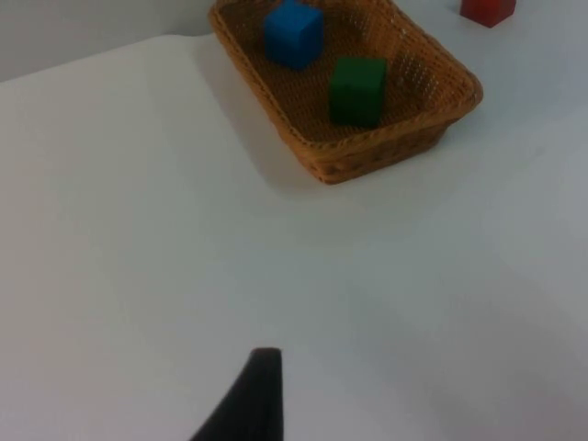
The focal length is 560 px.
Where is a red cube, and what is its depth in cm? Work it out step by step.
Pixel: (489, 13)
Endpoints: (460, 13), (513, 13)
Size in the image = 513 - 460 = 53 px
True size ~ 6.6 cm
Depth = focal length * true size / size in the image = 560 * 6.6 / 53 = 69.7 cm
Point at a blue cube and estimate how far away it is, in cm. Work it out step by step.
Pixel: (292, 27)
Endpoints: (265, 34), (322, 34)
Size in the image = 322 - 265 = 57 px
True size ~ 6.7 cm
Depth = focal length * true size / size in the image = 560 * 6.7 / 57 = 65.8 cm
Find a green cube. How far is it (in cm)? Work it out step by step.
Pixel: (358, 80)
Endpoints: (354, 125), (359, 58)
Size in the image = sqrt((359 - 354)**2 + (125 - 58)**2) = 67 px
True size ~ 6.6 cm
Depth = focal length * true size / size in the image = 560 * 6.6 / 67 = 55.2 cm
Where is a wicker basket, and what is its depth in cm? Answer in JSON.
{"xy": [432, 91], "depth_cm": 58.1}
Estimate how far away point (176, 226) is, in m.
0.519
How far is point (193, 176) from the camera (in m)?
0.561
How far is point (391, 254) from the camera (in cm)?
49.1
